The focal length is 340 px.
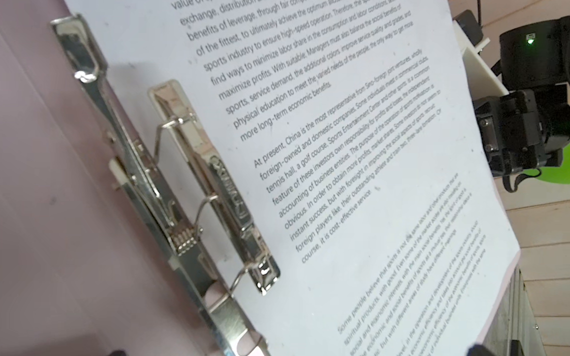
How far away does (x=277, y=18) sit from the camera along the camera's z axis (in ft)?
0.51

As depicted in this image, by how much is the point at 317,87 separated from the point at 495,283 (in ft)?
0.72

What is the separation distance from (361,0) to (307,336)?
17.5 cm

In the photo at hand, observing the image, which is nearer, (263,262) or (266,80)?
(263,262)

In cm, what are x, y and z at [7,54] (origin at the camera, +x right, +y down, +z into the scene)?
(-7.6, -3.2, 9.4)

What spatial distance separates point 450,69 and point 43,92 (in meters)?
0.26

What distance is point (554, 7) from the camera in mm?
512

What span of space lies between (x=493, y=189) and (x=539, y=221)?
44.7cm

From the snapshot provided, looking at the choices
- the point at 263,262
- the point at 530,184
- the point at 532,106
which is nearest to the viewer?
the point at 263,262

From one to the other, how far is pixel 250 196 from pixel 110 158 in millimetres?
51

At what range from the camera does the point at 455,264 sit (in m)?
0.23

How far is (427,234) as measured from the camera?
0.705 ft

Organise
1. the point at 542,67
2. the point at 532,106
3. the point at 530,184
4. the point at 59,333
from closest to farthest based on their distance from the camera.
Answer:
the point at 59,333 < the point at 532,106 < the point at 542,67 < the point at 530,184

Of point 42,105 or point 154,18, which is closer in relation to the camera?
point 42,105

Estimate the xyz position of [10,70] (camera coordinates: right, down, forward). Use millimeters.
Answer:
(-74, -27, 94)

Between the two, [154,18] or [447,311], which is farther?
[447,311]

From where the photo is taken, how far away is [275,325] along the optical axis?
0.448 feet

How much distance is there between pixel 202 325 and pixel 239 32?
0.356 ft

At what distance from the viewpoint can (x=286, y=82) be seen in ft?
0.51

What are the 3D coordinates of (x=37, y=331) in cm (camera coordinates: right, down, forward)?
(-6.2, 3.6, 8.8)

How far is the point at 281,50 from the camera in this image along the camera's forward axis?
155mm

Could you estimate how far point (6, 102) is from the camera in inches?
3.63

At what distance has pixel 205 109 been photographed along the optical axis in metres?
0.13
